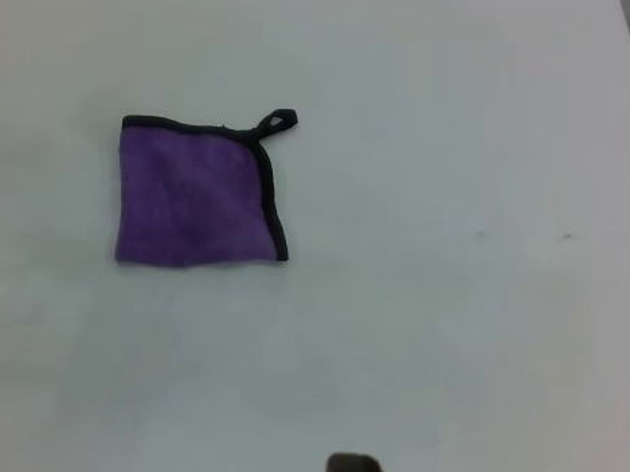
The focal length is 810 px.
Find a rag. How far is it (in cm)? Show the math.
Pixel: (195, 192)
Opposite edges: (121, 188), (273, 188)
Apparent span = 273 - 121 = 152 px
Real span ≈ 10.7 cm
Depth = focal length * real span / apparent span = 810 * 10.7 / 152 = 57.0 cm
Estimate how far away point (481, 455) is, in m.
0.485
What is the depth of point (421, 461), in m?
0.482
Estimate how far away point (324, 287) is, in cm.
54.3
